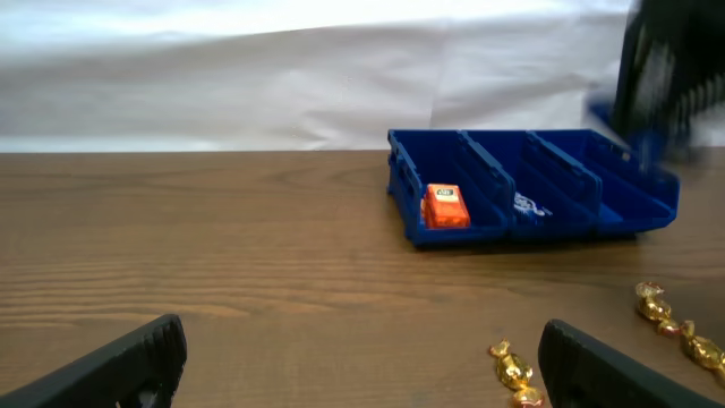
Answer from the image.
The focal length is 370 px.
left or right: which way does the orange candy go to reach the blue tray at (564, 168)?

right

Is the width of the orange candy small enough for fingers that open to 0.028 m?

no

